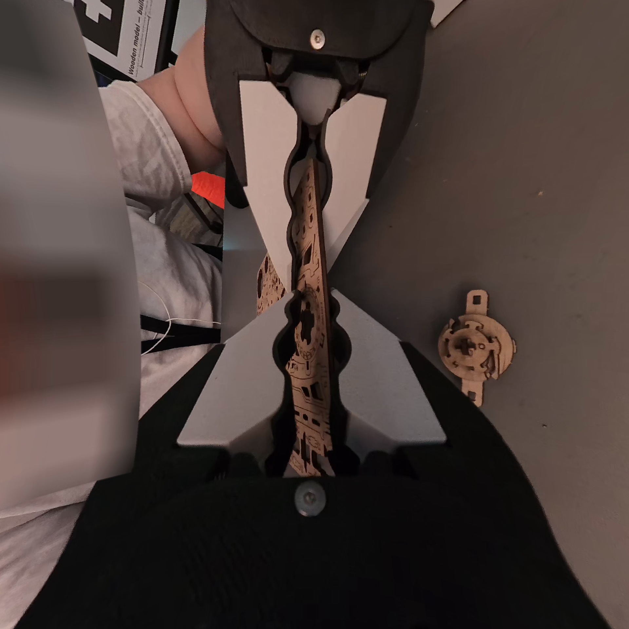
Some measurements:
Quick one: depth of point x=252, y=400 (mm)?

74 millimeters.

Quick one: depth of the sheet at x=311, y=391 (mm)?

132 millimeters.

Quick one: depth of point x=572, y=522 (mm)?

103 millimeters.

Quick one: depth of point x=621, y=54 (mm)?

106 millimeters.

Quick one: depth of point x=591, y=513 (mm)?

100 millimeters.

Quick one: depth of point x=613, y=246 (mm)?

103 millimeters.

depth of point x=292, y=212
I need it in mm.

135 millimeters.

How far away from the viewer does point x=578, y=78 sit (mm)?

115 millimeters.

